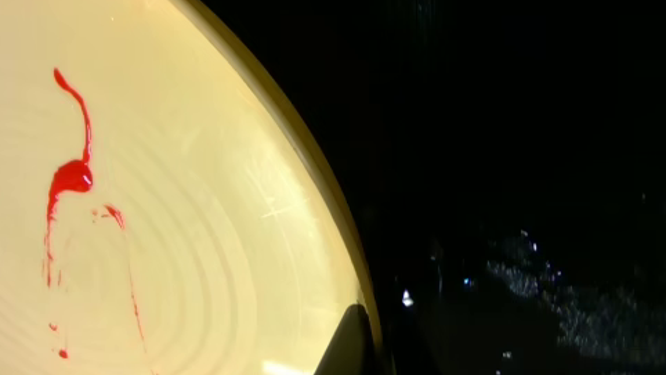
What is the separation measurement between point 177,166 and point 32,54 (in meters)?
0.037

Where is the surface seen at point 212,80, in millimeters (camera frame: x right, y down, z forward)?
(-23, -21, 88)

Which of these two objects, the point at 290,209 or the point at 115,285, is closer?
the point at 290,209

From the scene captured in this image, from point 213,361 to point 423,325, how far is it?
0.197 ft

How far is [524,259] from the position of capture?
3.70 inches

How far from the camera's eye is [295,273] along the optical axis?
10.4 centimetres

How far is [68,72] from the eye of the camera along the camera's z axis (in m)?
0.096

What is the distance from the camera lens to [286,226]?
0.099 metres

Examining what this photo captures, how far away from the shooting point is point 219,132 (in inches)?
3.63

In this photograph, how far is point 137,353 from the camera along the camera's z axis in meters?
0.136

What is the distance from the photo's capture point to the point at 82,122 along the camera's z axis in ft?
0.331

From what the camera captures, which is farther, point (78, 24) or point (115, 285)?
point (115, 285)

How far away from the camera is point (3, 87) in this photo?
104 mm

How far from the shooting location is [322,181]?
0.294ft

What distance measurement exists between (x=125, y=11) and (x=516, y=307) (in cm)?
10.2

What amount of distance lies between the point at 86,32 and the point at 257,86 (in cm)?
3.6

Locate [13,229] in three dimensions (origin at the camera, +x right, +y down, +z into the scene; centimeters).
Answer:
(-8.5, 1.1, 12.5)

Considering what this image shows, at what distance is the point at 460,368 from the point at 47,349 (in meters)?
0.126

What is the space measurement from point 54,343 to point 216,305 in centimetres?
6.4

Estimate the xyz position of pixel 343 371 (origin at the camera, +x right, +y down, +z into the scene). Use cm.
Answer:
(0.2, 2.7, 6.6)

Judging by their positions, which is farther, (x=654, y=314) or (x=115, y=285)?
(x=115, y=285)
